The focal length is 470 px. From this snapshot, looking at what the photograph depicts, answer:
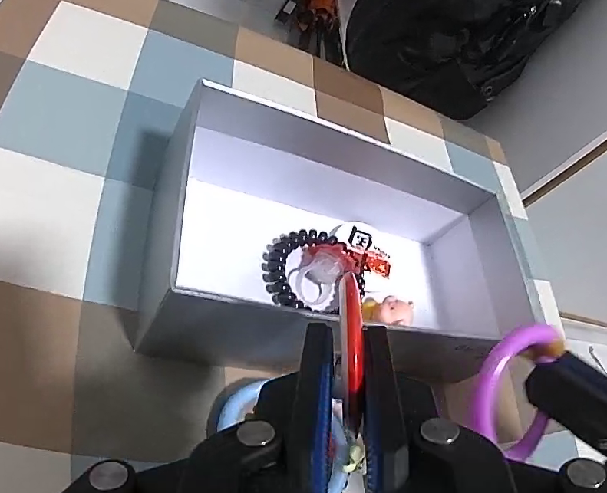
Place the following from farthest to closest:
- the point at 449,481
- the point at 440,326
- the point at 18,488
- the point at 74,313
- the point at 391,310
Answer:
the point at 440,326 → the point at 391,310 → the point at 74,313 → the point at 18,488 → the point at 449,481

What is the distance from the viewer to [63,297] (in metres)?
0.175

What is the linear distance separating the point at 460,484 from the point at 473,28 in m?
0.540

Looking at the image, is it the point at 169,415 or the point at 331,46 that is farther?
the point at 331,46

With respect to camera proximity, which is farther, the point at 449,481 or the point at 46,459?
the point at 46,459

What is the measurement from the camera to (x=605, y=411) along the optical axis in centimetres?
13.2

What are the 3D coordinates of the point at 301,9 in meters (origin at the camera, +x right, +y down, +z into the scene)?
(-0.012, -0.598, 1.093)

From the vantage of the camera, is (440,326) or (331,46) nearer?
(440,326)

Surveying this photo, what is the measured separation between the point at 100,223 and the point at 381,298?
6.01 inches

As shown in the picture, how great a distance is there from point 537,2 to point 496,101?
17.9 centimetres

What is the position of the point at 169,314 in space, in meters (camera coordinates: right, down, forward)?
(-0.044, 0.022, 0.149)

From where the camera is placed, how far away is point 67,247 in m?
0.185

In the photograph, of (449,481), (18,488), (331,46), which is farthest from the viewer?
(331,46)

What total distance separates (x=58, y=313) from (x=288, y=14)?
1.101m

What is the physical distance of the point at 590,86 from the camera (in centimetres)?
45.3

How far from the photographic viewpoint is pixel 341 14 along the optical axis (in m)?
1.146

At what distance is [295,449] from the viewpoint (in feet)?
0.255

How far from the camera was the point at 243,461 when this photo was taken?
7.3cm

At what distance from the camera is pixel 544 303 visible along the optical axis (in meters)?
0.344

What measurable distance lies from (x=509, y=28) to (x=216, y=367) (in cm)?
49.1

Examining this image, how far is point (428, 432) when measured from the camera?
0.260 ft

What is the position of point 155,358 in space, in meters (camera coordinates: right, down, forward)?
(-0.061, 0.046, 0.184)
